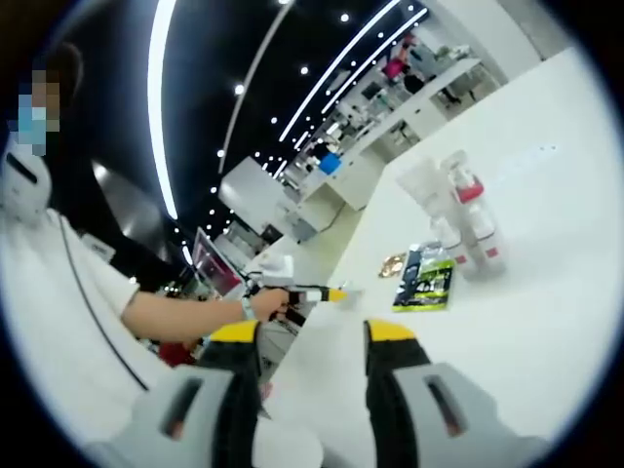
Tell me the distance between the camera and pixel [328, 244].
(A) 0.71 metres (B) 1.53 metres (C) 7.08 metres (D) 3.29 metres
(D) 3.29 metres
Let me know the depth of pixel [271, 291].
(A) 0.26 metres (B) 0.38 metres
(B) 0.38 metres
From where this photo was taken, how far away is pixel [261, 231]?
(A) 10.03 metres (B) 4.82 metres
(B) 4.82 metres
